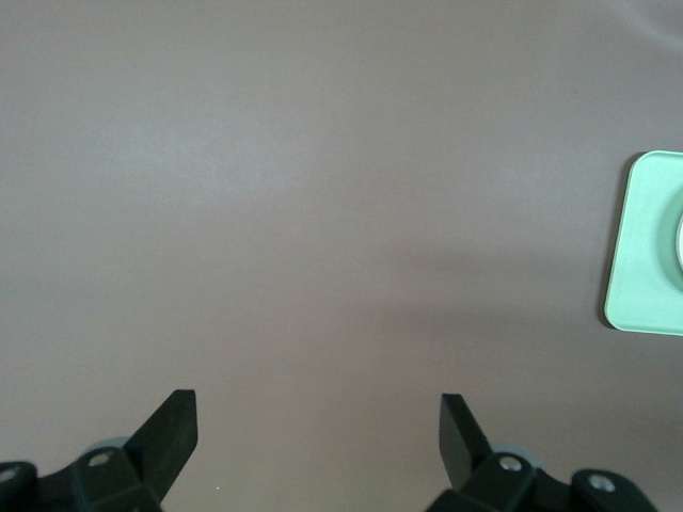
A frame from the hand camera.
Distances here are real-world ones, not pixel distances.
### Pixel (142, 254) is how far from pixel (270, 61)? Round it. Reply in plain English.
The estimated distance from pixel (142, 254) to pixel (270, 61) is 33 cm.

### In three-dimensional space, how far apart are pixel (407, 301) and pixel (28, 173)? Round it. Reply in plain English.
A string stretched from pixel (407, 301) to pixel (28, 173) would measure 57 cm.

### What's the z-distance of pixel (407, 301) from the camera? Round it. Reply in plain English.
The range from the camera to pixel (407, 301) is 62 cm.

### Can you see whether pixel (408, 34) or pixel (612, 457) is farther from the camera? Reply in plain English.
Of pixel (408, 34) and pixel (612, 457), the more distant from the viewpoint is pixel (612, 457).

### Compute the depth of pixel (142, 254) in camera coordinates. Round it. Reply in plain English.
From where the picture was taken, pixel (142, 254) is about 60 cm away.

### From pixel (408, 34), how far is pixel (612, 457)? Round it. Reply in plain English.
Measured in 3D, the distance from pixel (408, 34) to pixel (612, 457) is 72 cm.

### What's the depth to pixel (28, 173)? Round it. Reply in plain English.
The camera sees pixel (28, 173) at a depth of 58 cm.

### Tell me if pixel (176, 348) is beyond 100 cm from the camera. (yes/no)
No

